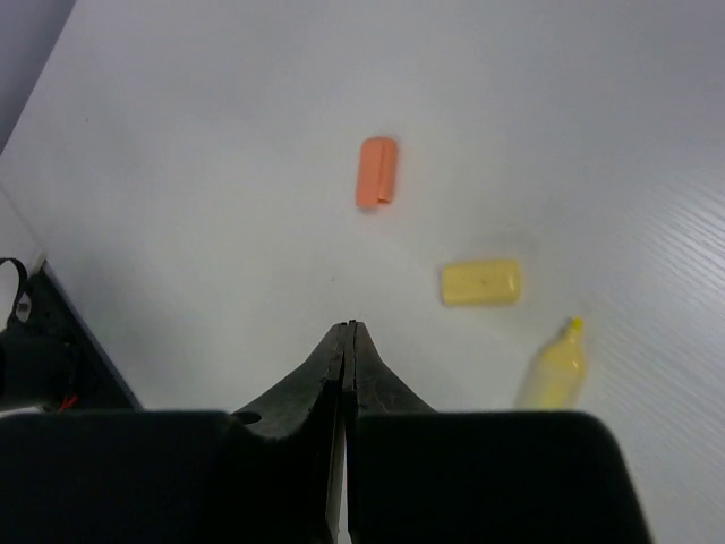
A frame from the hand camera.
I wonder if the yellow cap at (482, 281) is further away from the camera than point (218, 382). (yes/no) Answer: No
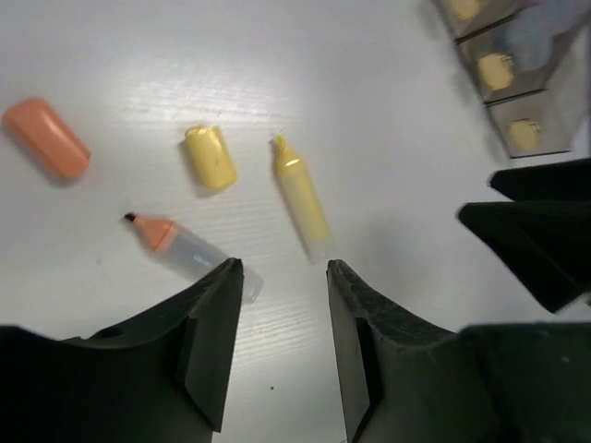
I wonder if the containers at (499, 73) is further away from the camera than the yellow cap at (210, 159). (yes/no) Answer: Yes
